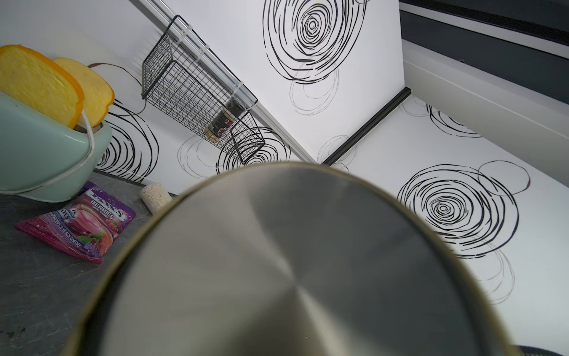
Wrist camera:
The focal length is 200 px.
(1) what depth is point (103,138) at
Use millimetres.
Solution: 408 mm
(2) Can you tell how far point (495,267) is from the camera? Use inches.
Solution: 23.8 in
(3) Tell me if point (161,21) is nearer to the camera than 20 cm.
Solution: no
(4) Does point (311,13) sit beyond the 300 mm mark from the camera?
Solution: yes
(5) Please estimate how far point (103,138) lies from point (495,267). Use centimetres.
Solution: 108.9 cm
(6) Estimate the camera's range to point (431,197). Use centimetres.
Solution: 75.3 cm
